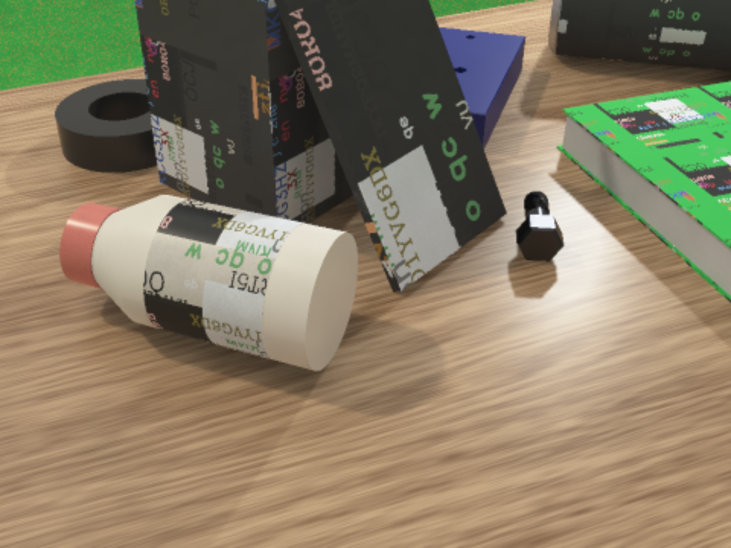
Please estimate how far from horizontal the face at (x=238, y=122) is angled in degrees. 90
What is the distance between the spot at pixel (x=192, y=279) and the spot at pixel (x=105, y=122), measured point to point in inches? 6.3
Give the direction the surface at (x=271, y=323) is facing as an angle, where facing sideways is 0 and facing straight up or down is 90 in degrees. 11
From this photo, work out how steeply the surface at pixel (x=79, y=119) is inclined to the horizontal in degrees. 1
